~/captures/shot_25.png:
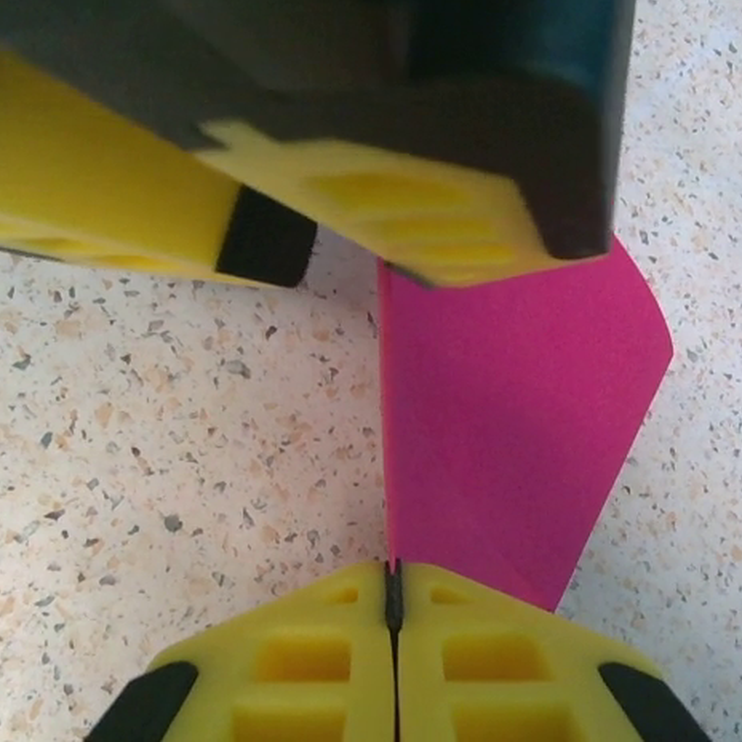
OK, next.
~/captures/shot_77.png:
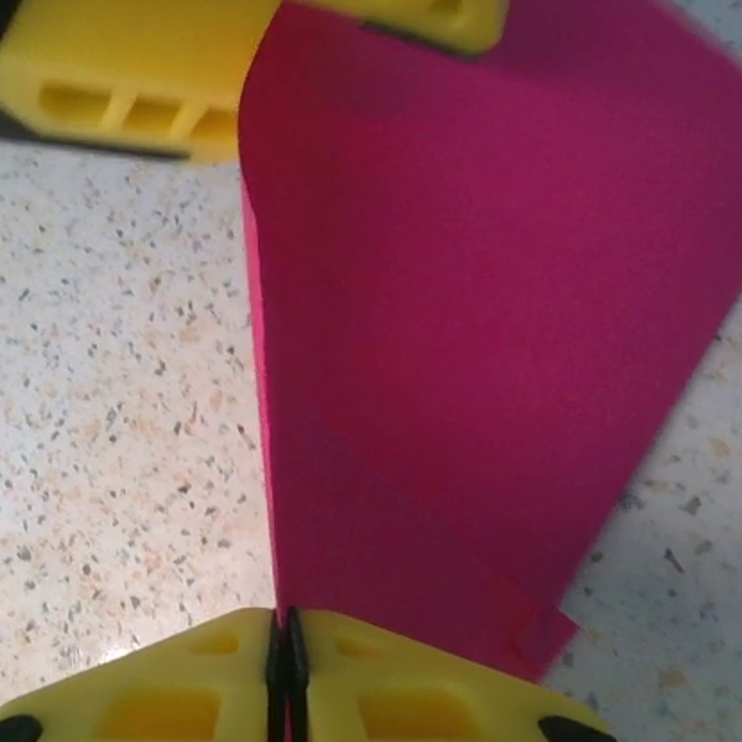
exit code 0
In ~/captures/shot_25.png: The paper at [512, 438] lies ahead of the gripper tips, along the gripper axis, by 6.8 centimetres.
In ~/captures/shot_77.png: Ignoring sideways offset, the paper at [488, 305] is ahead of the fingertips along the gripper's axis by 6.1 centimetres.
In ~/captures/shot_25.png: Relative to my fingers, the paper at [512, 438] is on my right.
